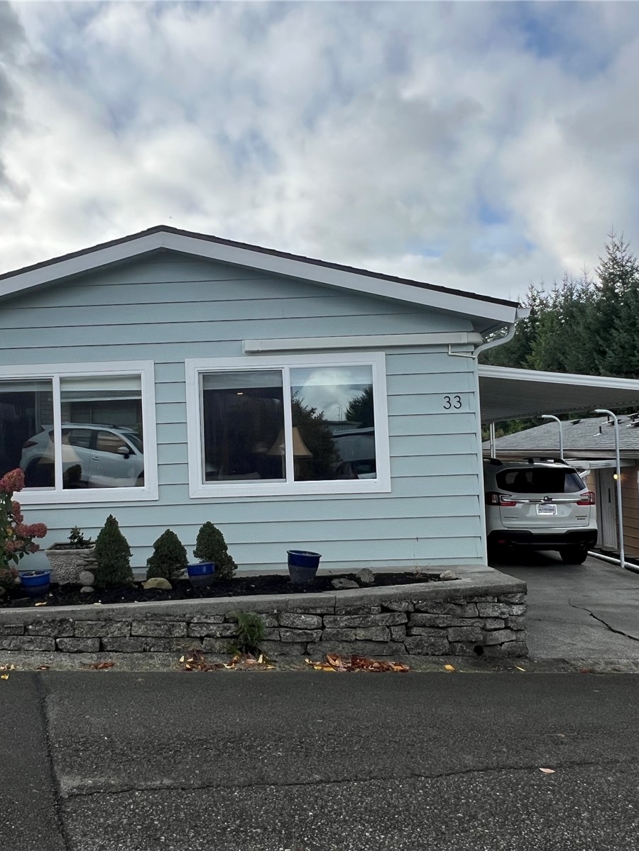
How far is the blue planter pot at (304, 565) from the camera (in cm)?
682.0
